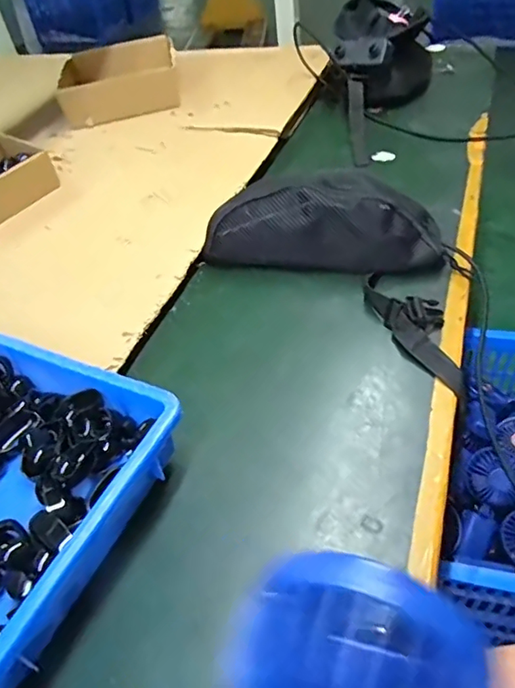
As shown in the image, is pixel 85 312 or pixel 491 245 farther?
pixel 491 245

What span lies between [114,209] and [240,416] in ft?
1.260

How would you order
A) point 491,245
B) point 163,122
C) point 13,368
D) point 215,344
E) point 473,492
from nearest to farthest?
point 13,368 < point 215,344 < point 473,492 < point 163,122 < point 491,245

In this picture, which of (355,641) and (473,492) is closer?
(355,641)

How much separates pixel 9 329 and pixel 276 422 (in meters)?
0.315

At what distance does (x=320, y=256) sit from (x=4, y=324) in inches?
14.44

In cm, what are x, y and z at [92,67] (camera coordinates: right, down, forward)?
(-32.7, -54.8, 103.2)

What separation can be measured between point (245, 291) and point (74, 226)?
26.3 centimetres

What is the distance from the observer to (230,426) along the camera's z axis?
485 millimetres

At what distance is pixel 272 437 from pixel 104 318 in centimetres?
23.5

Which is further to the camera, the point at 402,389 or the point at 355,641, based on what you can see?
the point at 402,389

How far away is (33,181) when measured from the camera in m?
0.738

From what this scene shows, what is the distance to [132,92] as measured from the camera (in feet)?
3.054

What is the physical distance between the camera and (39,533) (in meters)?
0.387

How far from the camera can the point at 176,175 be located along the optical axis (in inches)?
29.72

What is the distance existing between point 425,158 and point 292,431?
1.757 ft

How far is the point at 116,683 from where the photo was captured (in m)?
0.359

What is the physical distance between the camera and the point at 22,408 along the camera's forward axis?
18.70 inches

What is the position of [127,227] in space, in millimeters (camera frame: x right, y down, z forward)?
(-171, -152, 682)

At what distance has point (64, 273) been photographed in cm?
63.8

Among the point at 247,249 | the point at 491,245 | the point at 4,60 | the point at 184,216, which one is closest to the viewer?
the point at 247,249

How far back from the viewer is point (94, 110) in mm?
930

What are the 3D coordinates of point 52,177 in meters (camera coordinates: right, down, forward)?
(-0.299, -0.242, 0.758)
